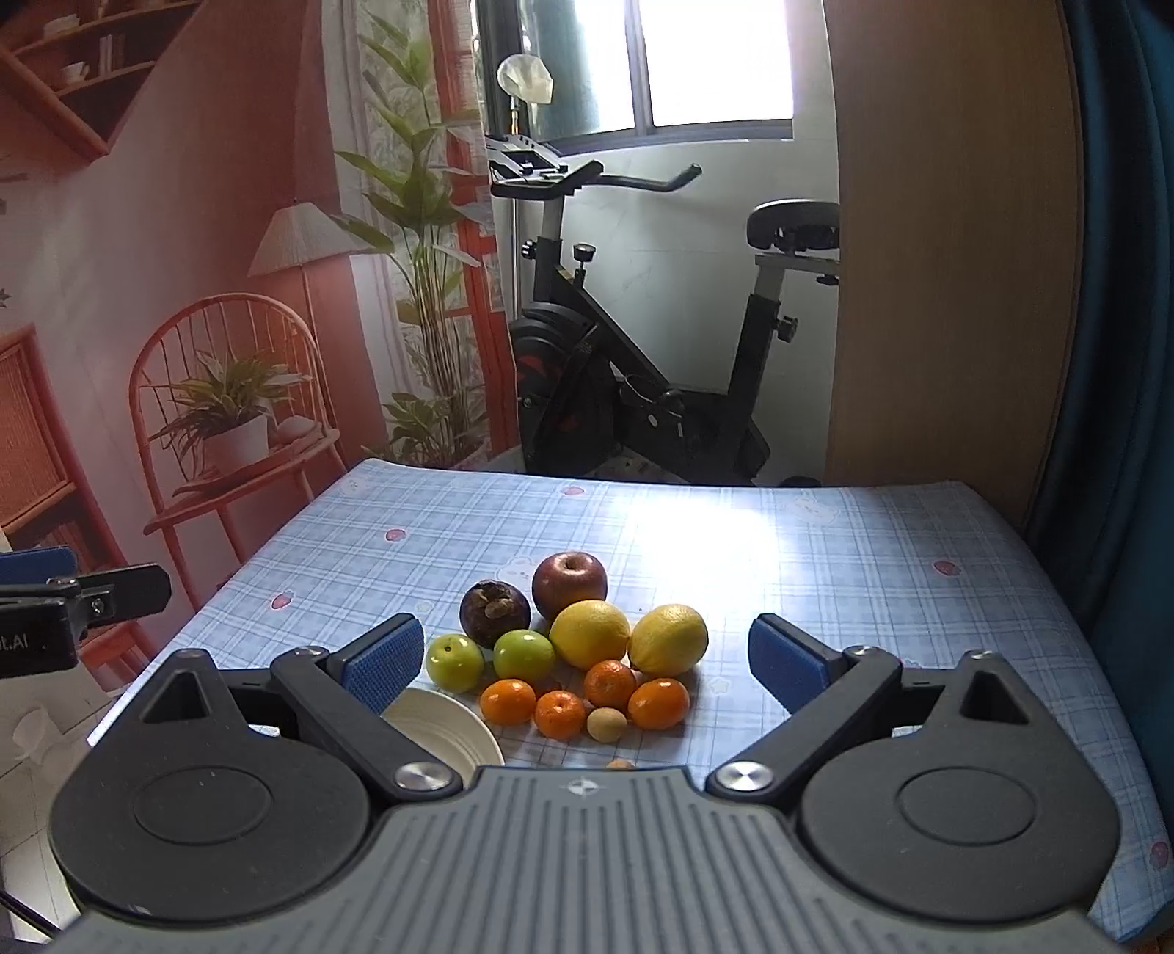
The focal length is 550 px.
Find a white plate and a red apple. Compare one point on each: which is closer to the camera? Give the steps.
White plate: pixel (434, 720), depth ≈ 37.3 cm
Red apple: pixel (564, 577), depth ≈ 45.0 cm
Comparison: 37.3 < 45.0
Closer: white plate
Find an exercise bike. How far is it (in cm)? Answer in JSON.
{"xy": [593, 392], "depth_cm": 137.6}
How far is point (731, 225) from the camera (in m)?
1.239
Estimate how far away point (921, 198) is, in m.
0.484
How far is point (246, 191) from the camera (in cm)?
75.7
